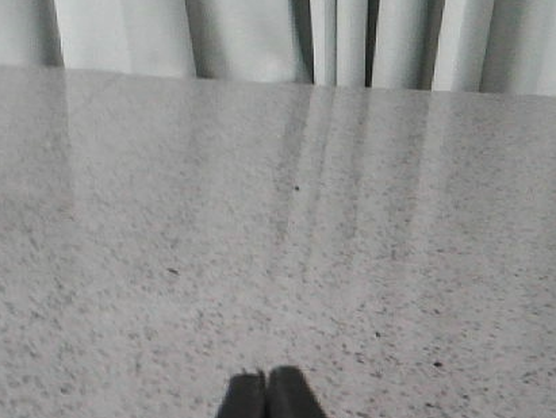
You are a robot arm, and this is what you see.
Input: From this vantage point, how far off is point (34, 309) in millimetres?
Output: 278 millimeters
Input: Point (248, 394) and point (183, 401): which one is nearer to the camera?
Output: point (248, 394)
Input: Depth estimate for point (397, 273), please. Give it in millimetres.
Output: 316 millimeters
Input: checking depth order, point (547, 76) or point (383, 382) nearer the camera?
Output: point (383, 382)
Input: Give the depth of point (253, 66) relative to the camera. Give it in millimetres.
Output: 700 millimeters
